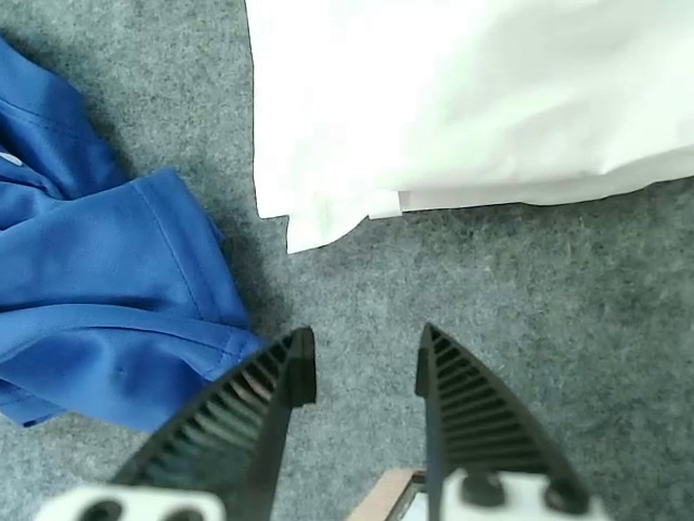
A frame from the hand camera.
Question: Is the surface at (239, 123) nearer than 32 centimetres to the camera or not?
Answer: yes

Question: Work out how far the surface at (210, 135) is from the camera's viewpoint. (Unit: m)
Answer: 0.221

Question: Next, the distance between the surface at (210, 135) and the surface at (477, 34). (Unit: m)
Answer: 0.119

